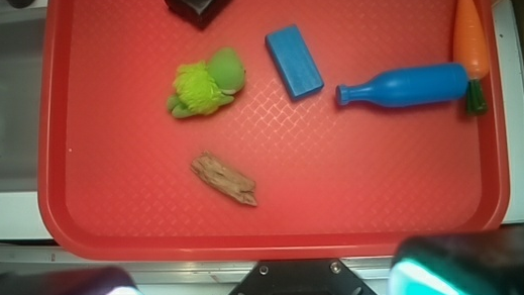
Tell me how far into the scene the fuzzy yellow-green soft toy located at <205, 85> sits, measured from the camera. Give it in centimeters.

25.8

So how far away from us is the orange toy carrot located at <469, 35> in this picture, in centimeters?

28.3

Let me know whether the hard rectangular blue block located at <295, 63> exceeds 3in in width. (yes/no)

no

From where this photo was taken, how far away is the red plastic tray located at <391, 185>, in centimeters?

28.8

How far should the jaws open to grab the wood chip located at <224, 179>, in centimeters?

2.2

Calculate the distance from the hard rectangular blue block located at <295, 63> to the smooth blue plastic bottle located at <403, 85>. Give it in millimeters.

91

